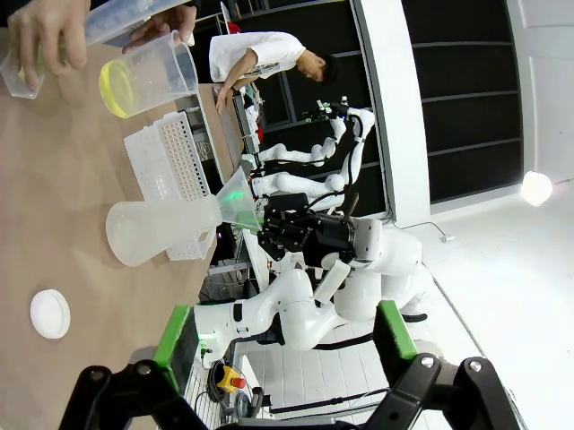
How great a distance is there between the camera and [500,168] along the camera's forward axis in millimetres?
4870

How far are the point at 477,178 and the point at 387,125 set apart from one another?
80.85 inches

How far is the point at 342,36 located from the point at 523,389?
4639 mm

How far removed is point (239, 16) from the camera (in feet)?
11.955

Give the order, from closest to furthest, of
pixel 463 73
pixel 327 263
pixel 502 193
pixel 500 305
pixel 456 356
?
pixel 327 263
pixel 456 356
pixel 500 305
pixel 463 73
pixel 502 193

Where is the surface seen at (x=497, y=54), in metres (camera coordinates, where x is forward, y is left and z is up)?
(3.978, -3.444, 2.713)

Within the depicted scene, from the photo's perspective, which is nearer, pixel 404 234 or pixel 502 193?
pixel 404 234

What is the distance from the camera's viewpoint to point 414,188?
479.8 cm

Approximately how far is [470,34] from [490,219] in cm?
296.3

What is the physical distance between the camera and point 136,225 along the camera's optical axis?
43.6 cm

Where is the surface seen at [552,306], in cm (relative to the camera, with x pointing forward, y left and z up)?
(263.7, -295.9, -95.7)

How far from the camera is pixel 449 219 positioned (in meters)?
4.867

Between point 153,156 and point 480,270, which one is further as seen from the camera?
point 480,270

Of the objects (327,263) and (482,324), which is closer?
(327,263)

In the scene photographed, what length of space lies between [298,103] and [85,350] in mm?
4481

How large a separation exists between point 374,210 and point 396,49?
8.628ft

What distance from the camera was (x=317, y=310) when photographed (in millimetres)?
873

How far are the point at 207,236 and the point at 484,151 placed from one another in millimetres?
5479

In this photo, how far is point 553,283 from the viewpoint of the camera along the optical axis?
2905mm

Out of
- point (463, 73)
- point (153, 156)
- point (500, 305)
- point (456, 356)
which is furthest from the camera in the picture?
point (463, 73)

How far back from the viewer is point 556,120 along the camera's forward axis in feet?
12.152

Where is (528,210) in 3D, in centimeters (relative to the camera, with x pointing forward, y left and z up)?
(434.9, -405.7, 16.3)

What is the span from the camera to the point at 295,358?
3217 mm
